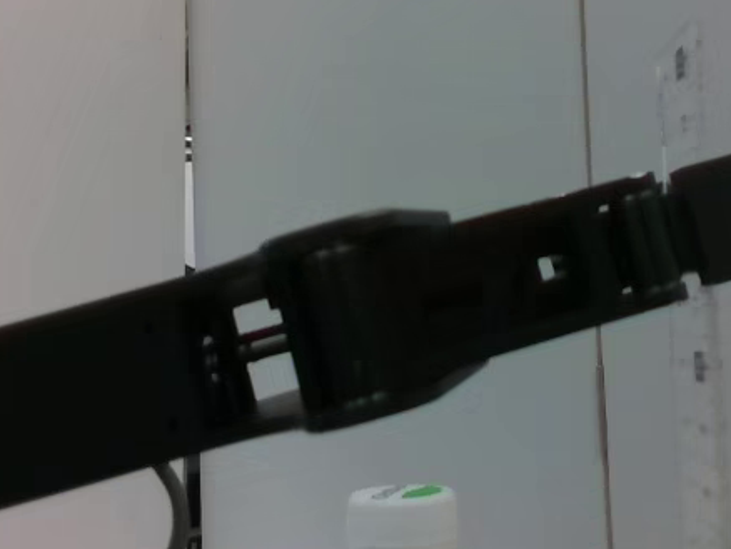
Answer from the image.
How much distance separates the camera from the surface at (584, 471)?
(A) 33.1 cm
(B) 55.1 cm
B

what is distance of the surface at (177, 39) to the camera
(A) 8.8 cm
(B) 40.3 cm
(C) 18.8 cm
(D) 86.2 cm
D

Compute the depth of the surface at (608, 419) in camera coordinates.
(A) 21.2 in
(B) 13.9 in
A

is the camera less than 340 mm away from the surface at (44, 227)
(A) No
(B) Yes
A

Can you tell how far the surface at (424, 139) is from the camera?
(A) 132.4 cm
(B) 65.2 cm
B

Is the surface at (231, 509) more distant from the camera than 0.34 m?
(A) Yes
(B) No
A

